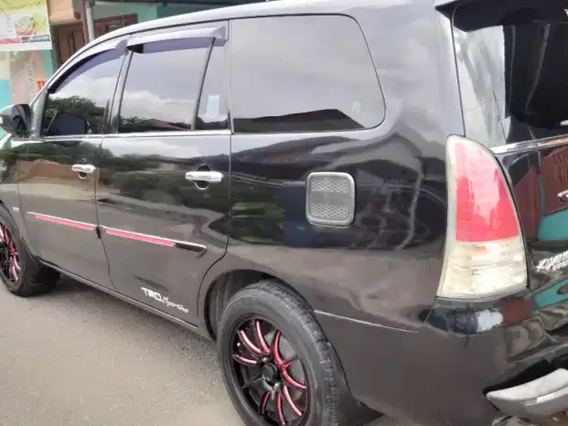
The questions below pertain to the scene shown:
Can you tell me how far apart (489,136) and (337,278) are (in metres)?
0.73

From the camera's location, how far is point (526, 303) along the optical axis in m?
2.10

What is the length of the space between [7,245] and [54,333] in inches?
43.1

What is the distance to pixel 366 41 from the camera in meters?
2.34

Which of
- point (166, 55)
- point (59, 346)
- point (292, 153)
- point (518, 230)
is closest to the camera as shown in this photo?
point (518, 230)

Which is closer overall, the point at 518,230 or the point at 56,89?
the point at 518,230

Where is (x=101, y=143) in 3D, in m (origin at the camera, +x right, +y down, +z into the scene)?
(-0.99, -0.37, 3.56)

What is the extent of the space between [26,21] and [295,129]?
33.7 feet

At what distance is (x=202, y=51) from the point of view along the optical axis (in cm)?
305

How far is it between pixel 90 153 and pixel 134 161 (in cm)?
49

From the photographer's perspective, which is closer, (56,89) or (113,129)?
(113,129)

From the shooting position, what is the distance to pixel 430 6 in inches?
85.9

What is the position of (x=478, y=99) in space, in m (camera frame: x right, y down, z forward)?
(0.61, -0.36, 2.08)

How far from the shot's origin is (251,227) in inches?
105

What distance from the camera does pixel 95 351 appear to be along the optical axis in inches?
156

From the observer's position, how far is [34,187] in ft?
14.1

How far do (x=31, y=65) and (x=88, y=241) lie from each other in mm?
11968

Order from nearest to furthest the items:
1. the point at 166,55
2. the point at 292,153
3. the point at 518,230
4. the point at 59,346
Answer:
1. the point at 518,230
2. the point at 292,153
3. the point at 166,55
4. the point at 59,346

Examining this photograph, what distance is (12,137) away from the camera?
4.59 metres

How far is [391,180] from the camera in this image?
2.20m

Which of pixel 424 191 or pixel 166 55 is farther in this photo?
pixel 166 55

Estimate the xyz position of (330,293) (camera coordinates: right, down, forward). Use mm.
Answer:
(172, 298, 2405)

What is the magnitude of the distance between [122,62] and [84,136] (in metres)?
0.49
